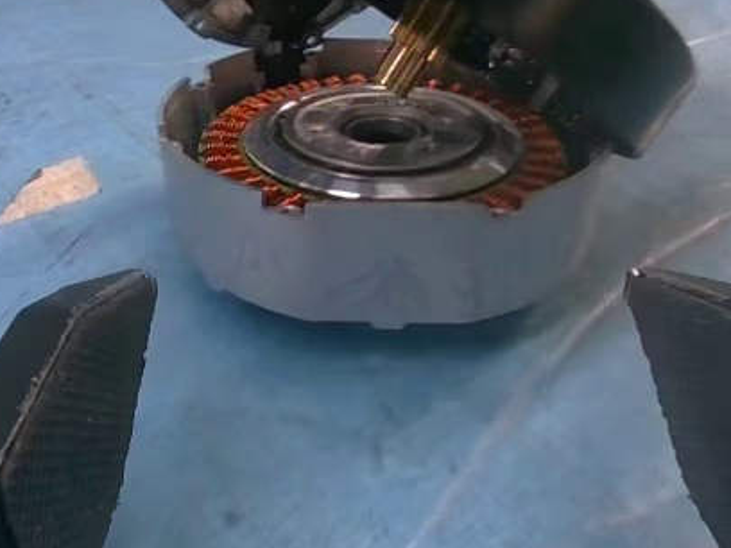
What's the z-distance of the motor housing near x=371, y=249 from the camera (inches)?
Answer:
4.6 in
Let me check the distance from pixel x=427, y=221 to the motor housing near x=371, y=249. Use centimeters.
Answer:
1.0 cm
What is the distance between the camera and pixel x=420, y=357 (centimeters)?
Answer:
13.7 cm
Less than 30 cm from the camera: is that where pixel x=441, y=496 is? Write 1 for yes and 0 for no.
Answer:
1
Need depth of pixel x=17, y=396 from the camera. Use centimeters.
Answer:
6.5 cm
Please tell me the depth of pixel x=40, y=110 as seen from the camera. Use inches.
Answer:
9.0 in
